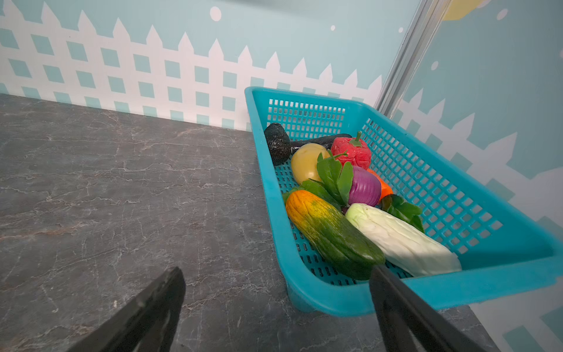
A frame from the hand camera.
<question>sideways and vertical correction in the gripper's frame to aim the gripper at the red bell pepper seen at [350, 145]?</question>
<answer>12.7 centimeters to the right, 2.9 centimeters down</answer>
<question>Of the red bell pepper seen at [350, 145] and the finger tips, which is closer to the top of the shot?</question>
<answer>The red bell pepper seen at [350, 145]</answer>
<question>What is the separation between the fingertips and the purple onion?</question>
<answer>Around 21.6 centimeters</answer>
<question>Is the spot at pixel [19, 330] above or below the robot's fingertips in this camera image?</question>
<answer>Below</answer>
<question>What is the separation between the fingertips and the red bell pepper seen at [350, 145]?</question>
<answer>Around 27.6 centimeters</answer>
